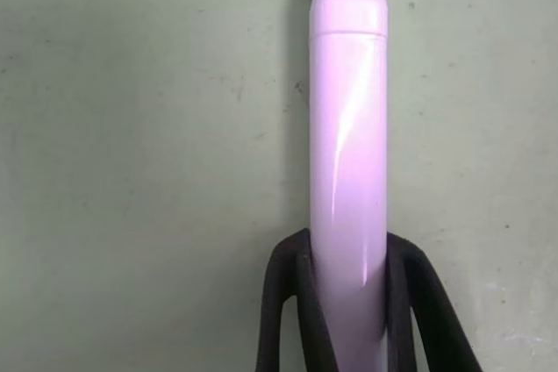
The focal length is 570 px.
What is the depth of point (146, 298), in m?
0.132
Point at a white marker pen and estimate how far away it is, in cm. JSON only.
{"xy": [346, 129], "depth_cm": 11.0}
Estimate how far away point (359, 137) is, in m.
0.110
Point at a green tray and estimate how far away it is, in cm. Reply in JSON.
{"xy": [6, 218], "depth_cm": 13.0}
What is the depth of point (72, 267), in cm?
13.1
